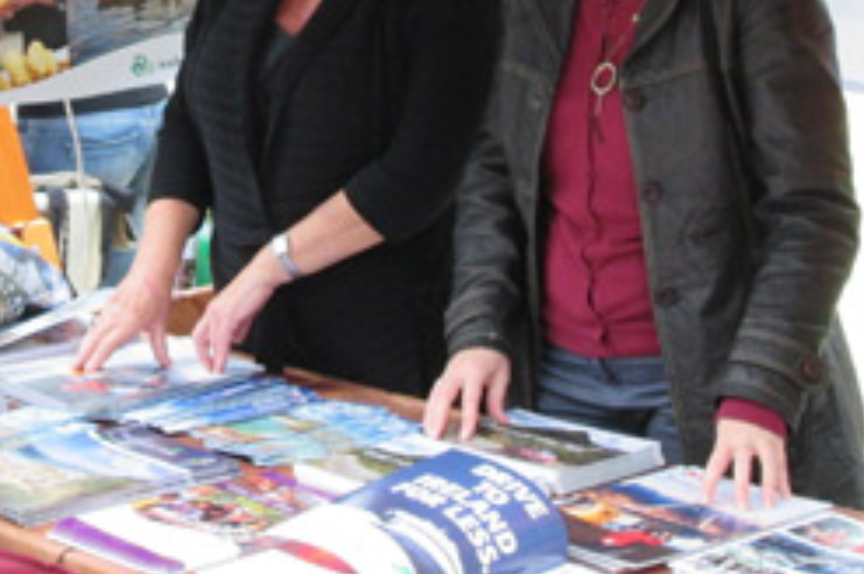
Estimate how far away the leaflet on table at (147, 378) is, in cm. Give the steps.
Opposite edges: (9, 397), (252, 360)
Real size ≈ 33.1 cm
Apparent size = sqrt((252 - 9)^2 + (397 - 360)^2) = 246 px
Focal length ≈ 2080 px
Distance from the camera = focal length * real size / apparent size = 2080 * 33.1 / 246 = 279.9 cm
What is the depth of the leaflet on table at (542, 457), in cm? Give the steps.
Opposite edges: (444, 440), (664, 463)
Real size ≈ 25.0 cm
Apparent size = sqrt((664 - 444)^2 + (463 - 440)^2) = 221 px
Distance from the camera = focal length * real size / apparent size = 2080 * 25.0 / 221 = 235.3 cm
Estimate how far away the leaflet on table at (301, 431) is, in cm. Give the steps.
Opposite edges: (189, 435), (415, 424)
Real size ≈ 27.5 cm
Apparent size = sqrt((415 - 189)^2 + (435 - 424)^2) = 226 px
Distance from the camera = focal length * real size / apparent size = 2080 * 27.5 / 226 = 253.1 cm
